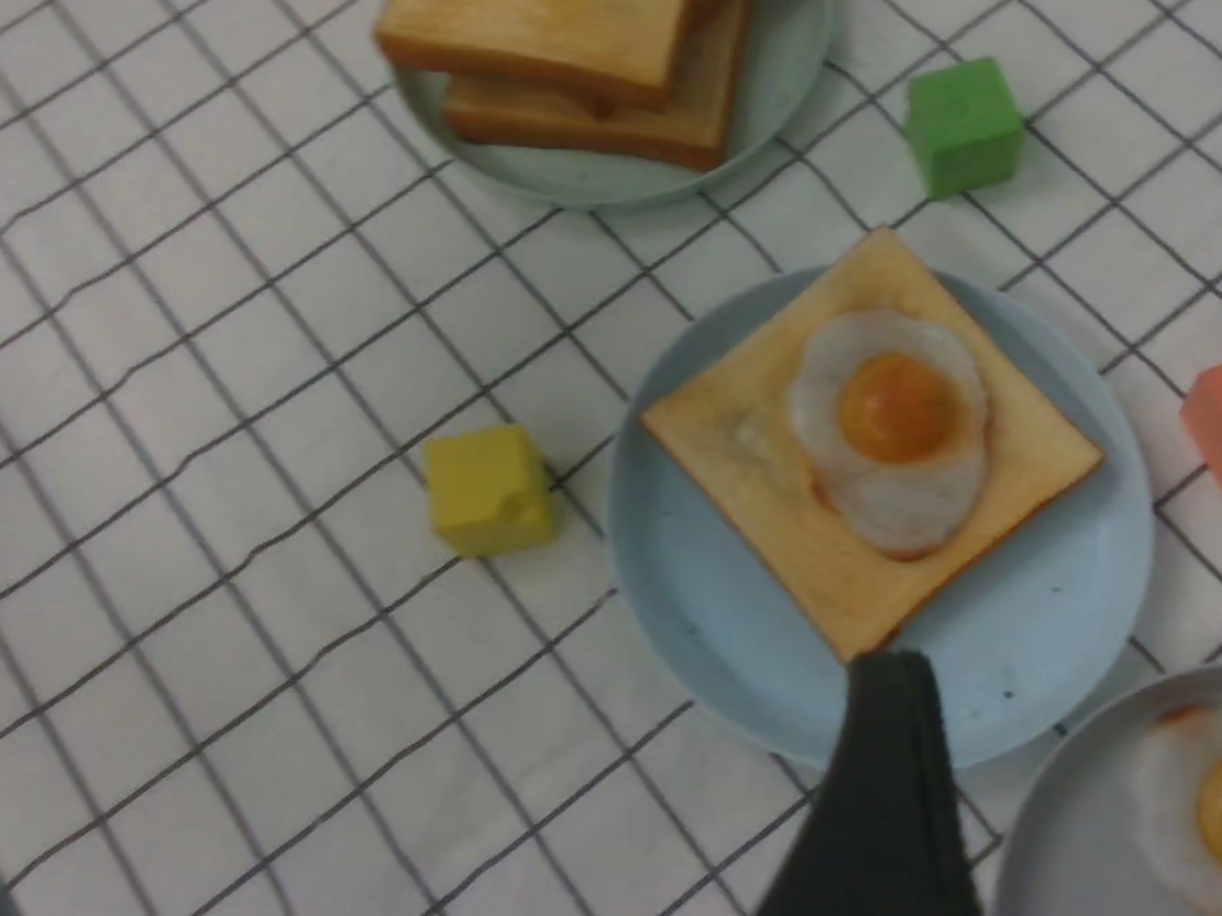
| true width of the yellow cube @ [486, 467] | 4.0 centimetres |
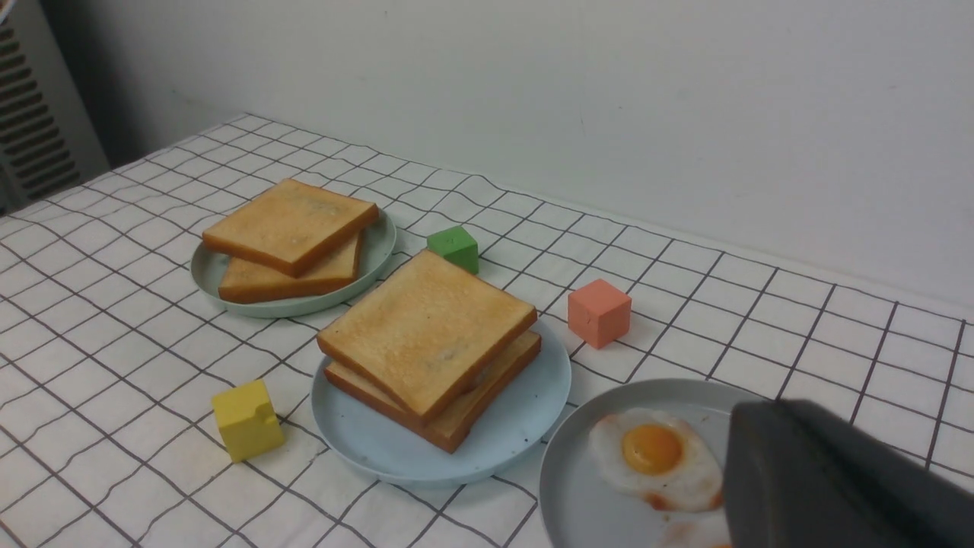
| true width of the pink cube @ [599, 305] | 5.4 centimetres |
